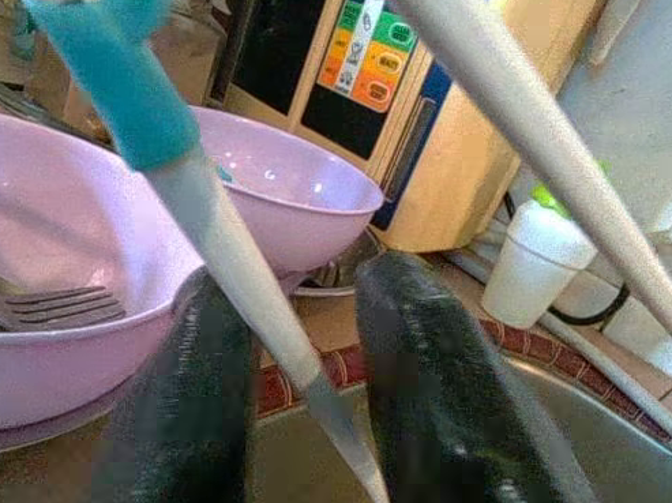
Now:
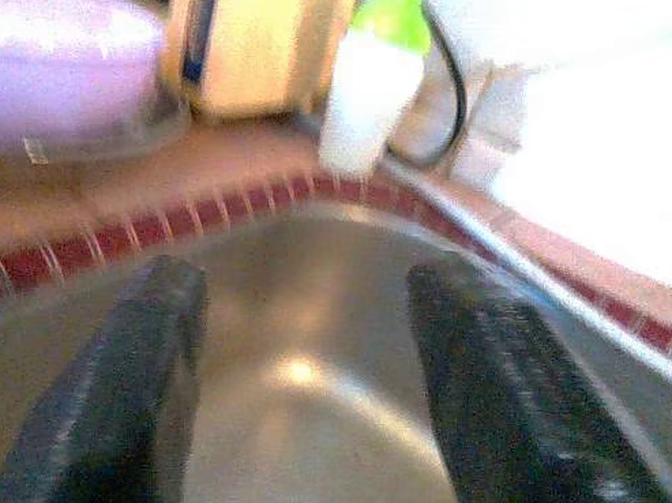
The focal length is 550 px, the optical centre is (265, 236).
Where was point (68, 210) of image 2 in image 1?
hidden
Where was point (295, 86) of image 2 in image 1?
[463, 234]
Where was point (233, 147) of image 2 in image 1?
hidden
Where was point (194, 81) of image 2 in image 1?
[383, 223]
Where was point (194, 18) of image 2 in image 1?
[394, 172]
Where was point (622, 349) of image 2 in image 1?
out of view
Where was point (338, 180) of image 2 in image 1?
[502, 324]
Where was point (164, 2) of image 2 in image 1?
[366, 153]
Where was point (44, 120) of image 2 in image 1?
[288, 257]
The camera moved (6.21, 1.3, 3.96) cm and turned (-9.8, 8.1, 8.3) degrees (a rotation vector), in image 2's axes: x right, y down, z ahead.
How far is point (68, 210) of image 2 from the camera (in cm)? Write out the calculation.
Same point in image 1: hidden, so can't triangulate
Estimated depth ≈ 23.1 cm
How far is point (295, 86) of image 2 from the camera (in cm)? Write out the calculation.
Same point in image 1: (463, 234)
Lens distortion: small
With the camera's turn undone = (463, 234) rotated by (9.8, -8.1, -8.3) degrees = (373, 118)
Disparity in x = 373 - 295 = 78 px
Pixels from centre = 373 - 265 = 108 px
Depth = (focal length × move right - pixels from centre × move ahead) / disparity = (550 × 6.21 - 108 × 3.96) / 78 = (3415.5 - 427.68) / 78 = 2987.82 / 78 = 38.3 cm
